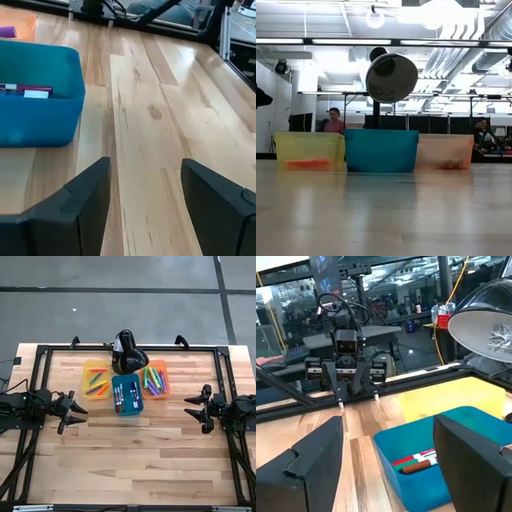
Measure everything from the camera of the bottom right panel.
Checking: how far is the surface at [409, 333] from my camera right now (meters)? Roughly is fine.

About 3.23 meters.

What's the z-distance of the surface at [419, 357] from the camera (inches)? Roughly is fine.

About 130 inches.

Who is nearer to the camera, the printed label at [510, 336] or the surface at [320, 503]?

The surface at [320, 503].

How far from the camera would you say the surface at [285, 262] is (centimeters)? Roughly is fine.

About 276 centimeters.

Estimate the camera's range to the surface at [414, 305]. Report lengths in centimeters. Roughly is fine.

About 321 centimeters.

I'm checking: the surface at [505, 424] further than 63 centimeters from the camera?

No.

